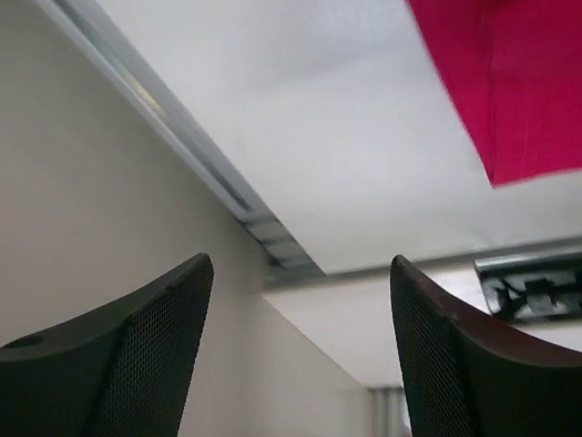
**Who's farther from the camera here, the metal rail seen at (x=183, y=130) or the red cloth seen at (x=549, y=53)?
A. the red cloth B. the metal rail**
B

**What distance separates the spot at pixel (x=18, y=280) from the camera?
A. 4.9 in B. 9.0 in C. 2.6 in**
B

**Please tell me the depth of the spot at pixel (x=533, y=326) as seen from the camera.
A. 4.8 in B. 15.2 in C. 8.5 in**
B

